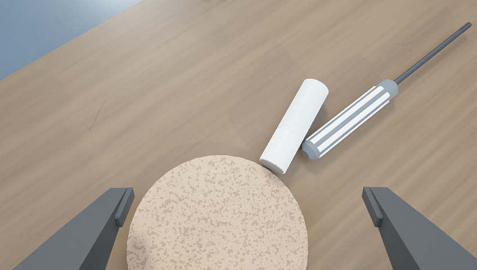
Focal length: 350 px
I'm teleoperating. How do I nudge the gripper in its own frame to get to the coaster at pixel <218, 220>? left 0.013 m, then down 0.028 m, then forward 0.011 m
am I lined up on the battery to within 0.04 m
Yes or no? yes
in gripper frame, up/down to pixel <409, 191>? down 0.031 m
So is the screwdriver left of the fingers, or right of them? right
What translation, sideways and vertical only, points the jaws at pixel <465, 0>? right 0.139 m, then up 0.052 m
Sideways adjustment for pixel <238, 146>? left 0.004 m
Tell me whether the jaws would still fall short of the battery once pushed 0.08 m along their axis. Yes or no? no
